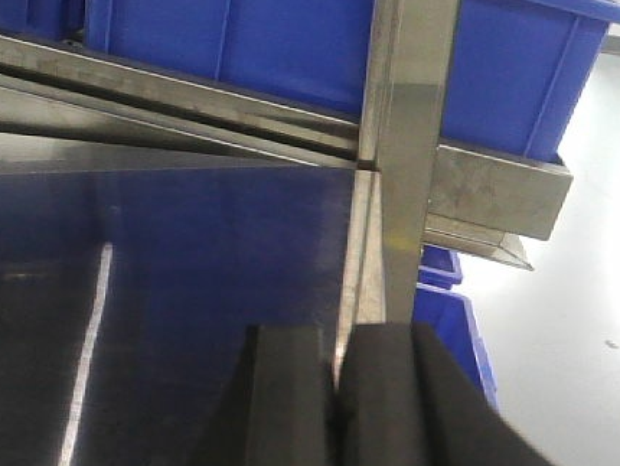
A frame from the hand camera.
A string stretched from the surface at (547, 58) to the surface at (420, 189) would measure 0.151 metres.
Taking depth into account, the surface at (32, 144) and the surface at (139, 18) are 0.137 metres apart.
The camera sees the surface at (361, 19) at a depth of 0.607 metres.
